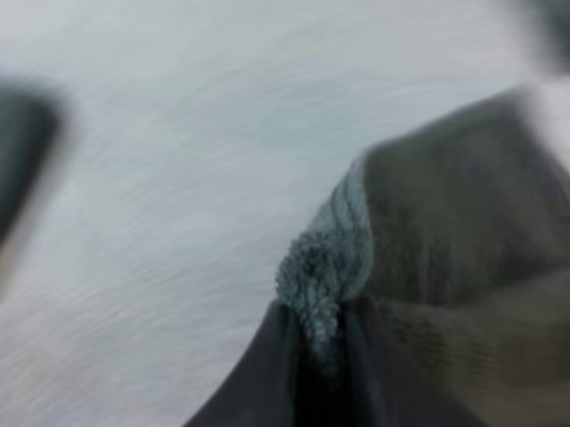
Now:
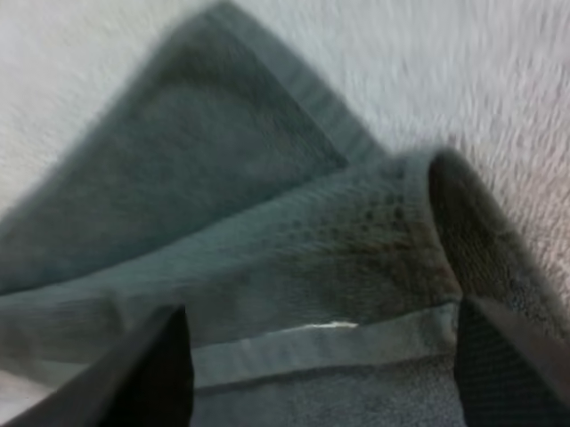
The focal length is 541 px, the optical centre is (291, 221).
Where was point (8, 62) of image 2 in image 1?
[108, 214]
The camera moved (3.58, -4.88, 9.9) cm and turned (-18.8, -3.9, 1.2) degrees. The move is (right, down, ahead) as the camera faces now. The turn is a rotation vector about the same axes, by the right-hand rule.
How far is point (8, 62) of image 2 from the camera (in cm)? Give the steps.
Same point in image 1: (108, 214)
Lens distortion: small
Corrected for the turn = (108, 214) rotated by (18.8, 3.9, -1.2) degrees = (137, 35)
Shift in x = 137 - 8 = 129 px
Pixels from centre = 137 - 291 = -154 px
Depth = (focal length * move right - pixels from centre * move ahead) / shift = (541 * 3.58 - (-154) * 9.9) / 129 = (1936.78 - (-1524.6)) / 129 = 3461.38 / 129 = 26.8 cm
